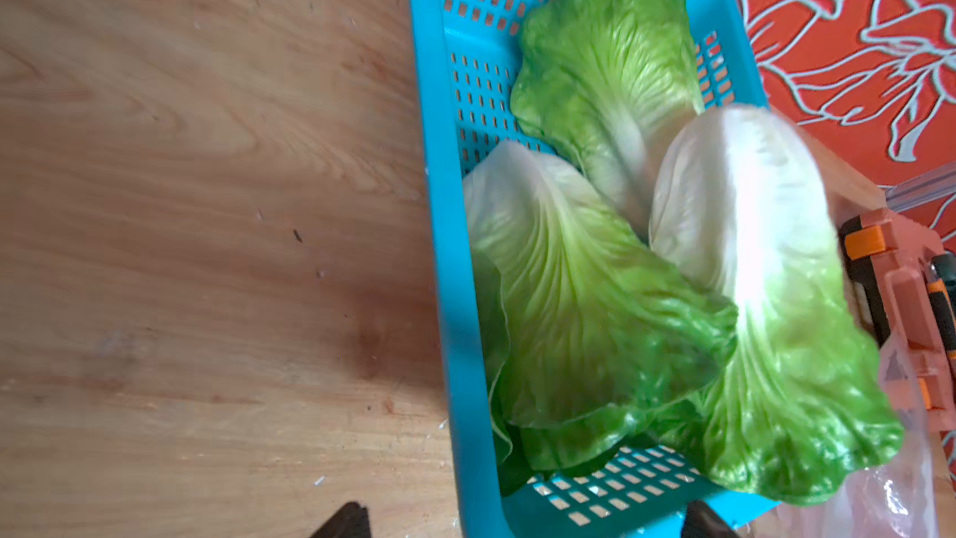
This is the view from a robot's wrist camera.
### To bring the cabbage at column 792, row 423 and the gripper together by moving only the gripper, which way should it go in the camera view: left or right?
right

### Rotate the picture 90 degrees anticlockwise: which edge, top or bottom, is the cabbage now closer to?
top

